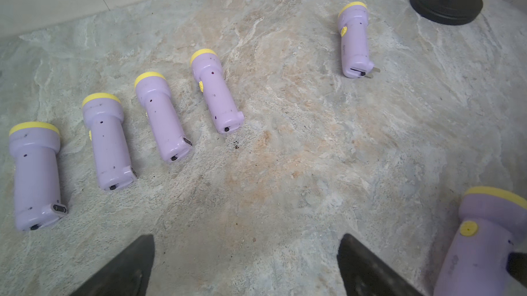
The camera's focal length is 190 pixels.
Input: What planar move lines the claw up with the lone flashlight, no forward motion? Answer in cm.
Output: 16.4 cm to the right, 7.1 cm up
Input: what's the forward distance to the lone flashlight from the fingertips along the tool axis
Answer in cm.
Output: 25.9 cm
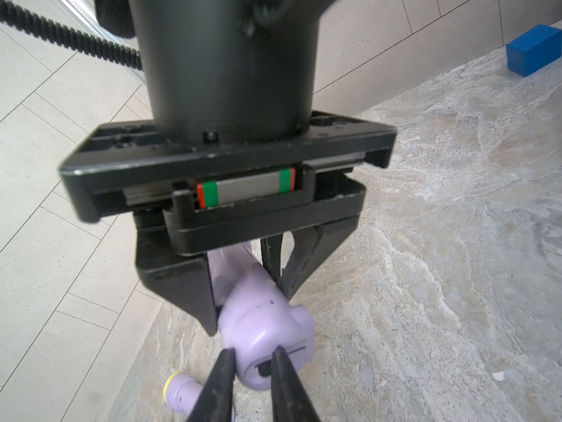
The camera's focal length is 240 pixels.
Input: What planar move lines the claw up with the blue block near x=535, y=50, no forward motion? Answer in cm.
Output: 29.6 cm to the right, 12.6 cm up
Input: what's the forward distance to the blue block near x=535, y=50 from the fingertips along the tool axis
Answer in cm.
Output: 23.7 cm
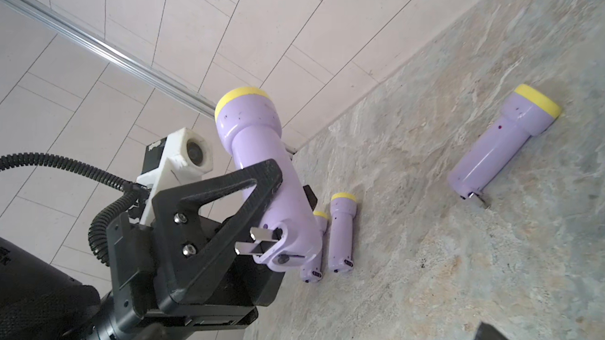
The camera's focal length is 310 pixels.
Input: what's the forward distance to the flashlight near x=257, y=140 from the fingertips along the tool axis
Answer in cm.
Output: 14.4 cm
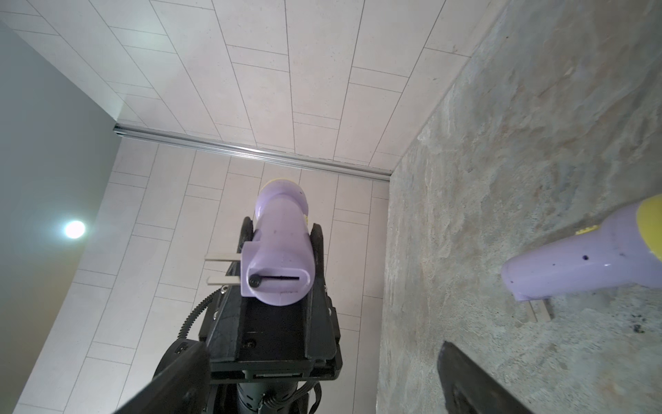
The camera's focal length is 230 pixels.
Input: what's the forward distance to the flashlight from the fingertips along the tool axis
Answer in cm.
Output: 5.9 cm
